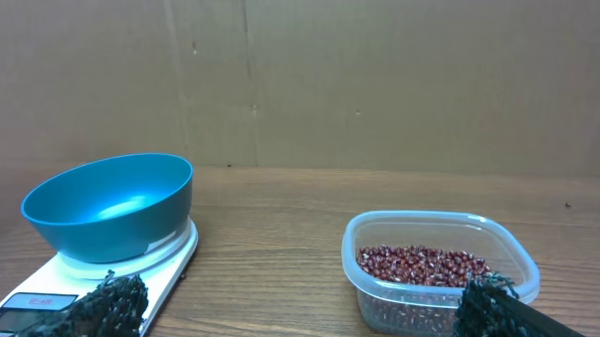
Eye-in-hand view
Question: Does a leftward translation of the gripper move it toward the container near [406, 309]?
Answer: No

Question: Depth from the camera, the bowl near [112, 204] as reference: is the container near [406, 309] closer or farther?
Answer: Closer

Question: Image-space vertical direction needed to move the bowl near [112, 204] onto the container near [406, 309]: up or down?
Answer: Down

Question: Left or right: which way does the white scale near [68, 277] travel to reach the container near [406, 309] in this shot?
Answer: Right

